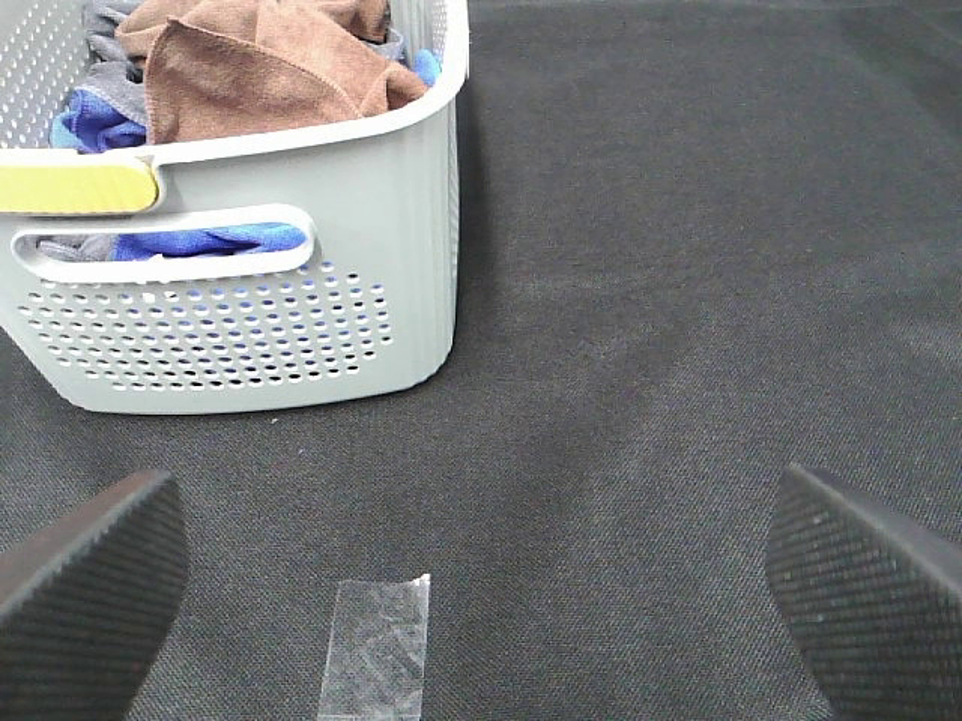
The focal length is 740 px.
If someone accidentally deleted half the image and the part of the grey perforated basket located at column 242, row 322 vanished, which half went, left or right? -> Left
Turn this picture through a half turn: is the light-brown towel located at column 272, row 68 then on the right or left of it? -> Right
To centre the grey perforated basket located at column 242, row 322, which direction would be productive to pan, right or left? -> Left
